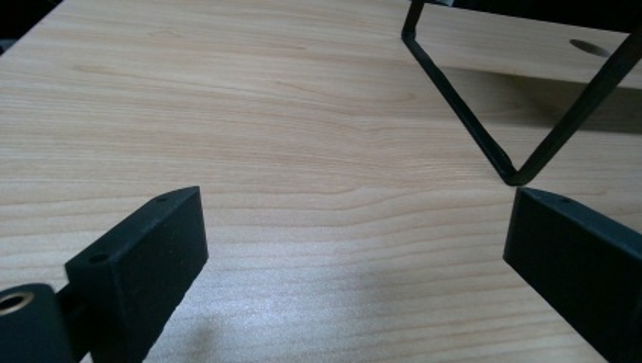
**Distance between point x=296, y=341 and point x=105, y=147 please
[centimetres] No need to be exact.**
11 cm

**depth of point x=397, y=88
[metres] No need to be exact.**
0.21 m

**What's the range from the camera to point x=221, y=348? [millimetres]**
89 mm

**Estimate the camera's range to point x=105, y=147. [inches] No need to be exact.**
5 in

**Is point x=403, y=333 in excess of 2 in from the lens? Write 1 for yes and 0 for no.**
1

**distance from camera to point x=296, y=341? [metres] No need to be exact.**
0.09 m

